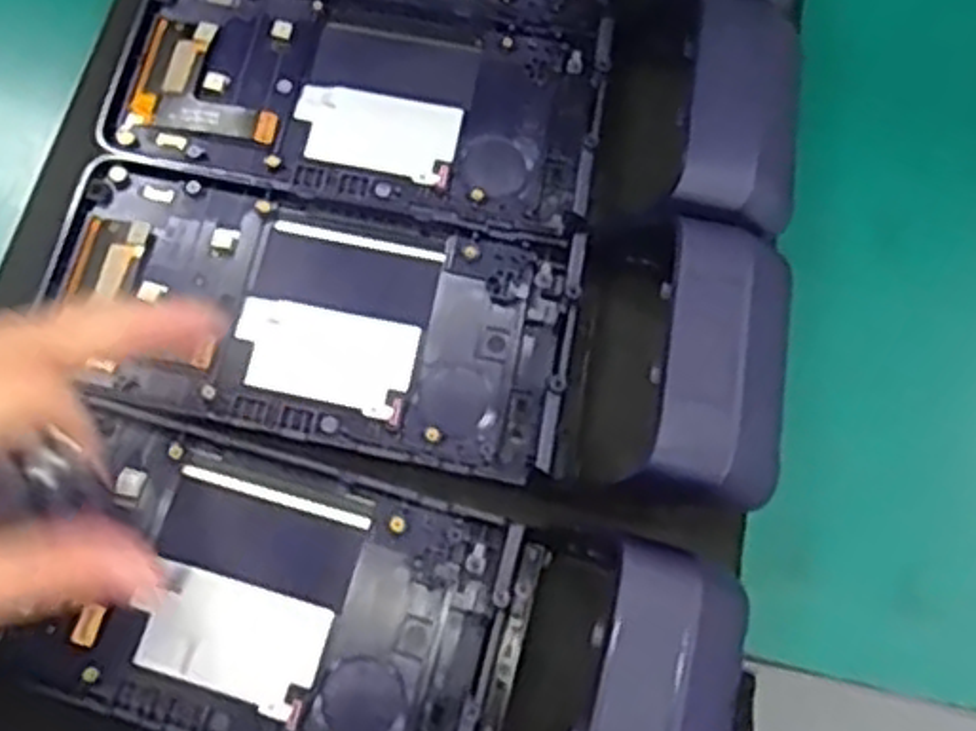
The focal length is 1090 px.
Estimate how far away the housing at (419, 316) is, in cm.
33.7
